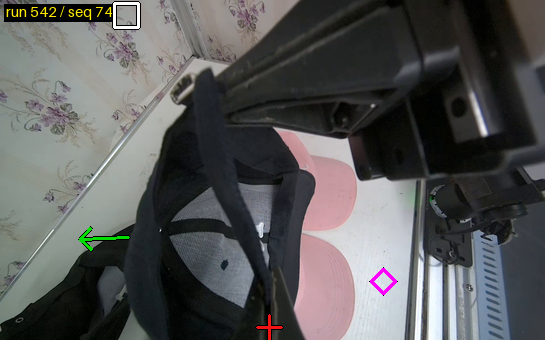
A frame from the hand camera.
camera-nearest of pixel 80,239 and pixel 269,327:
pixel 269,327
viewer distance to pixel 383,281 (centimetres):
33.7
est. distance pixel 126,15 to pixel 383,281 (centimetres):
80.3
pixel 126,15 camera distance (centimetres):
48.4
